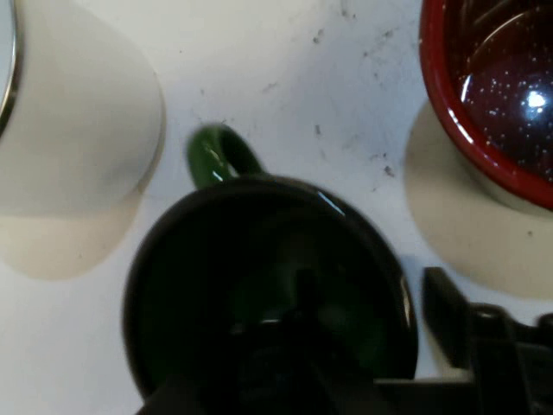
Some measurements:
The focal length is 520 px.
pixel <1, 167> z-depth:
18.6 centimeters
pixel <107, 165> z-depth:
23.1 centimeters
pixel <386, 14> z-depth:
22.6 centimeters
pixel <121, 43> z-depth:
24.7 centimeters
